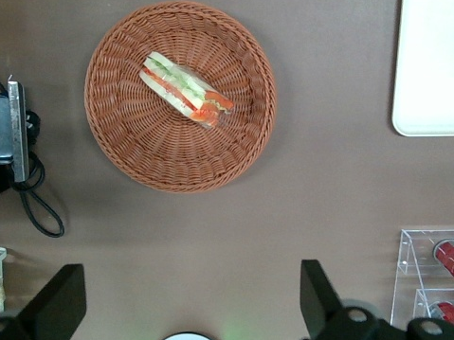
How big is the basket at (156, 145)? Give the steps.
Physical size ≈ 29.2 cm
Edges: (84, 96), (275, 96)
Size in pixels = 275 - 84 = 191 px
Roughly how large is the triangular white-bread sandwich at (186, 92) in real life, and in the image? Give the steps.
Physical size ≈ 14.2 cm
Edges: (145, 61), (218, 116)
Size in pixels = √((218 - 145)² + (116 - 61)²) = 91 px
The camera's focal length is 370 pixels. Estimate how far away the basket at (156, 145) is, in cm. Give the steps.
Distance = focal length × physical size / size in pixels = 370 × 29.2 / 191 = 56.6 cm
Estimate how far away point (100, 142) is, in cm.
57.7
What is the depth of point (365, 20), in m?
0.59
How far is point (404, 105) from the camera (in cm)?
62.4
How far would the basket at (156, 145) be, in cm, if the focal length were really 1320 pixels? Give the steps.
Distance = focal length × physical size / size in pixels = 1320 × 29.2 / 191 = 201.8 cm
